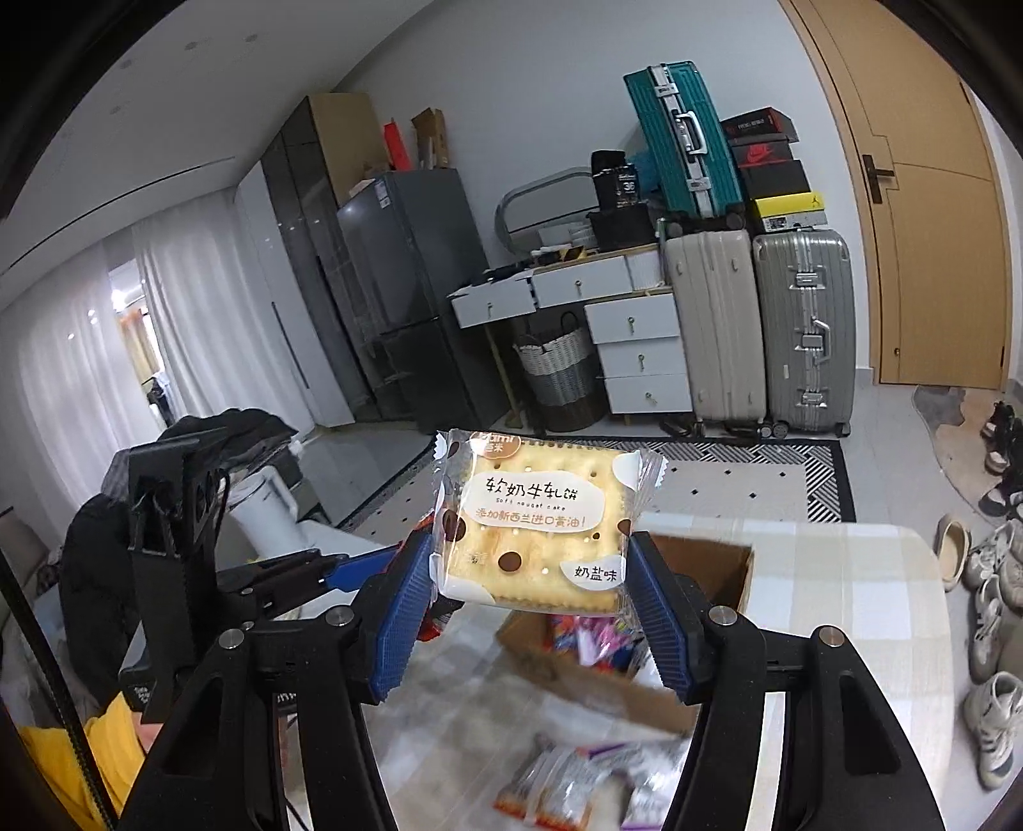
Is the pale biscuit pack wider than a width of 3.4 centimetres?

yes

The cardboard box @ (722, 566) stays put; if you carried the pale biscuit pack there, would you move it right or left across the image?

right

From where the camera sits, is the pale biscuit pack farther or closer than the cardboard box @ (722, 566)?

closer

